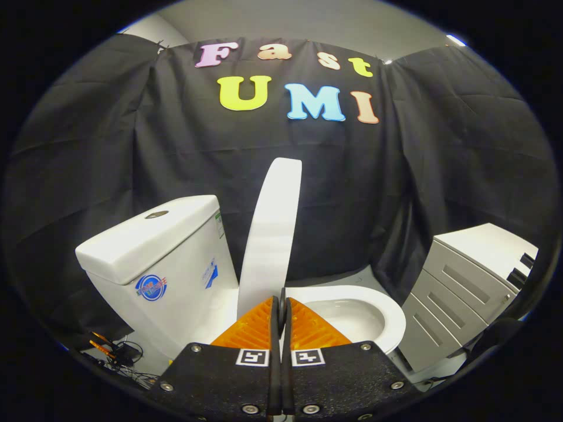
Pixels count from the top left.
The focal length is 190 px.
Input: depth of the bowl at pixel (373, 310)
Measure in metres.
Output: Approximately 0.408 m.
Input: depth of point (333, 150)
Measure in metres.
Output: Approximately 1.043 m.
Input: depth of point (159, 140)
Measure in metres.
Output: Approximately 0.886 m.
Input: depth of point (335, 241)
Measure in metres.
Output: Approximately 1.157 m.
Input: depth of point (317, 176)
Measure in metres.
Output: Approximately 1.058 m.
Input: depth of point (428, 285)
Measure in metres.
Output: Approximately 0.420 m.
